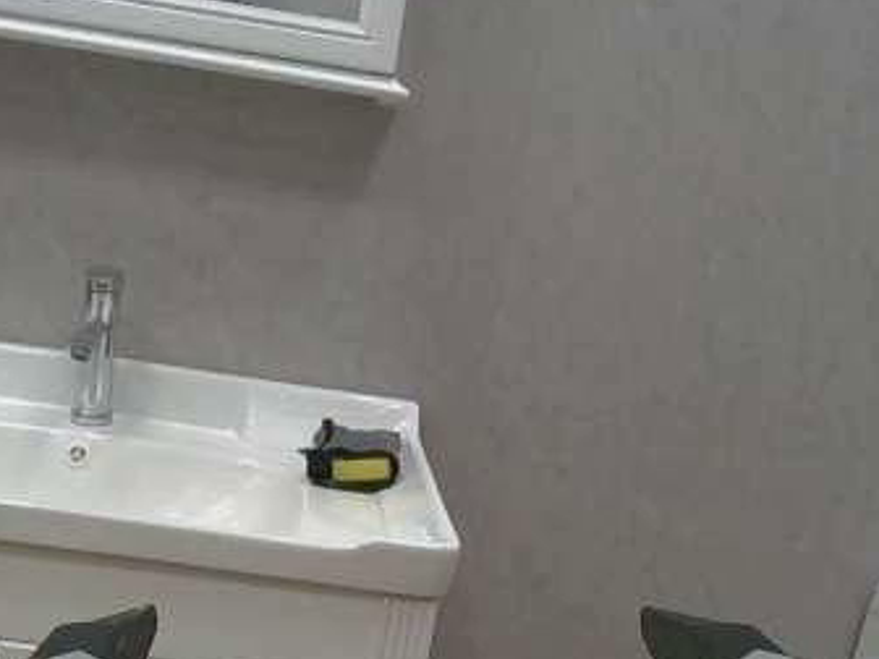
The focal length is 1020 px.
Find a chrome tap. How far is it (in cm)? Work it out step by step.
Location: (105, 281)
Endpoints: (88, 425), (100, 269)
Apparent size = √((100 - 88)² + (425 - 269)²) = 156 px
Actual size ≈ 19.5 cm
Distance = focal length × actual size / apparent size = 1020 × 19.5 / 156 = 127.5 cm
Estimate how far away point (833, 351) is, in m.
1.349
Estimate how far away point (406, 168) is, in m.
1.278
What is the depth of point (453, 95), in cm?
126.1
